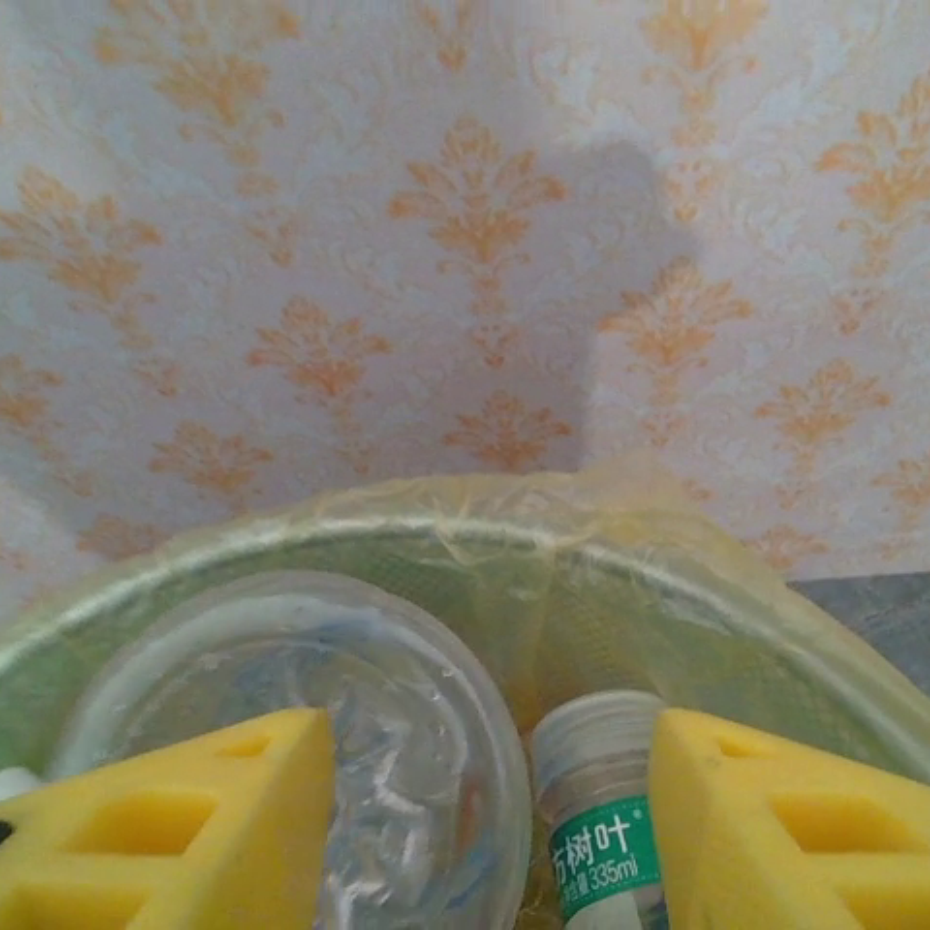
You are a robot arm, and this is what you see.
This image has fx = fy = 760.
<question>Project the fingertip-to-bin @ (x=444, y=520) vector onto the approach axis: how long is it in inches? Return JSON.</question>
<answer>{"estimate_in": 3.3}</answer>
<question>Should the TCP slide left or right to align with the bin @ (x=444, y=520)? Return JSON.</question>
<answer>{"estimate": "left"}</answer>
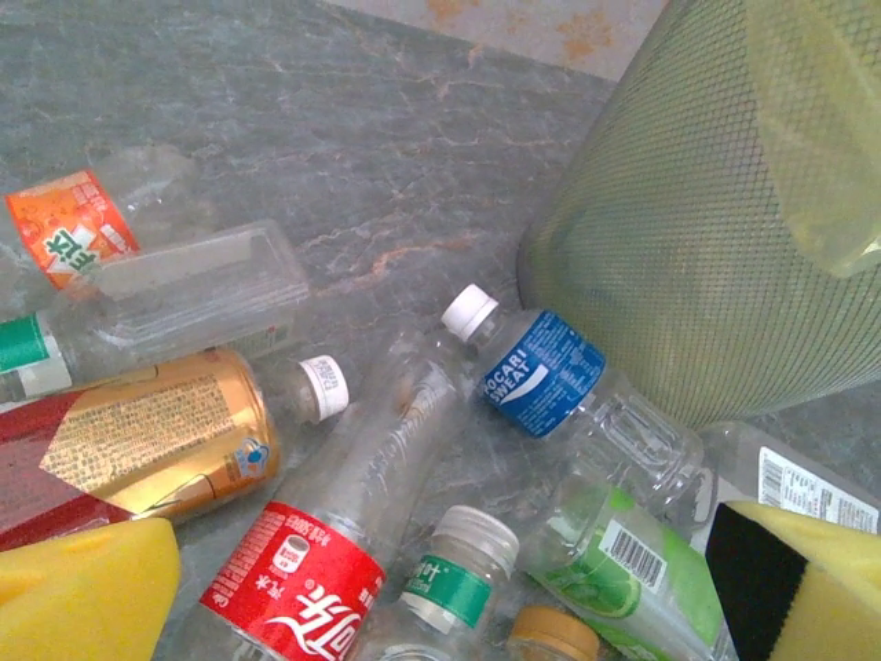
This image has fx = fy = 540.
<question>Project the fingertip-to-loose bottles @ (x=540, y=375) vector onto the approach axis: how long is it in inches? Return JSON.</question>
<answer>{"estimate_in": 7.1}</answer>
<question>Should the TCP slide left or right to align with the loose bottles @ (x=540, y=375)? Return JSON.</question>
<answer>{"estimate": "right"}</answer>
